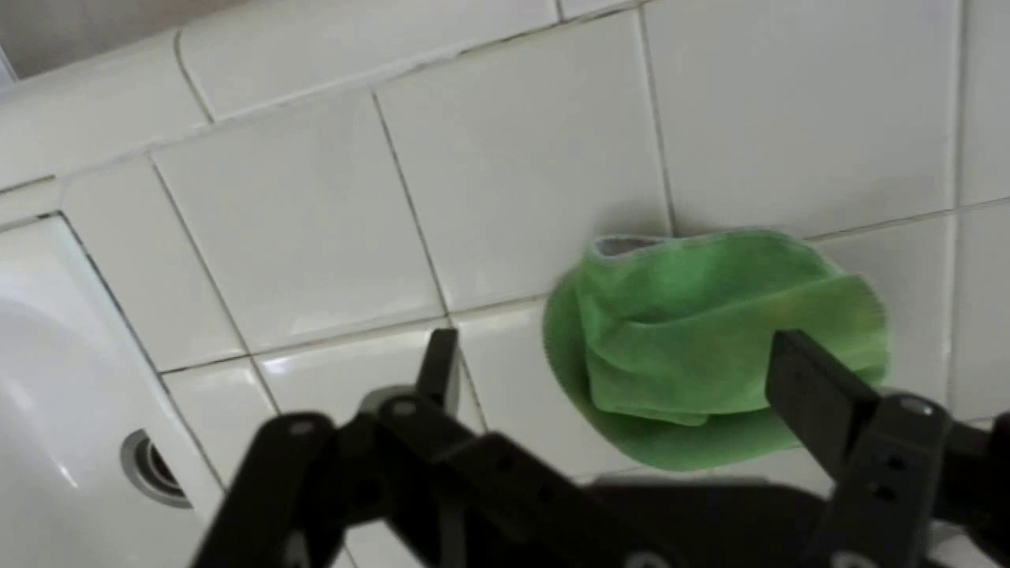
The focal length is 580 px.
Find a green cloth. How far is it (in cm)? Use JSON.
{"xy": [671, 306], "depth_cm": 24.9}
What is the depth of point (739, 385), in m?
0.243
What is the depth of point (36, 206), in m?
0.282
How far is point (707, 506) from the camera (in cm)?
9.1
